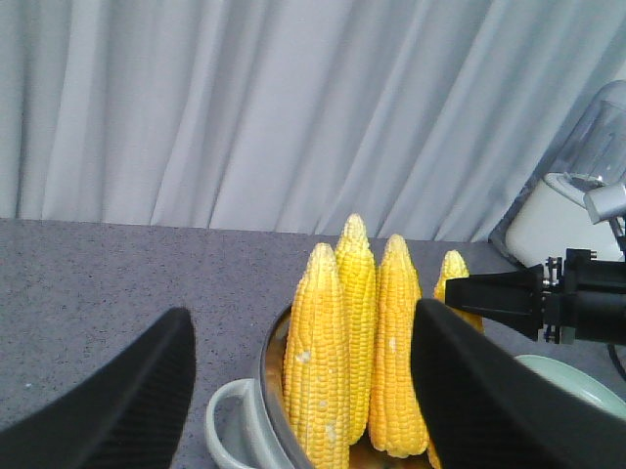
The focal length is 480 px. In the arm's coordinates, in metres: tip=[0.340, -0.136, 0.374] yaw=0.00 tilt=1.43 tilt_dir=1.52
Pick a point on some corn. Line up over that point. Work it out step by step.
Corn: pixel (316, 385)
Going straight down, the gripper lands: below the picture
Error right in the picture ≈ 0.068 m
Error up in the picture ≈ 0.143 m
Picture right, in the arm's axes = (cos(yaw), sin(yaw)) = (cos(0.00), sin(0.00)) = (1.000, 0.000)
Picture up, in the arm's axes = (-sin(yaw), cos(yaw)) = (0.000, 1.000)
Move = error right * picture right + error up * picture up = 0.068 * (1.000, 0.000) + 0.143 * (0.000, 1.000) = (0.068, 0.143) m
New position = tip + move = (0.340, -0.136) + (0.068, 0.143) = (0.408, 0.007) m
Distance to move = sqrt(0.068^2 + 0.143^2) = 0.158 m
Already lined up (within 0.02 m)? 0.158 >= 0.02, so no
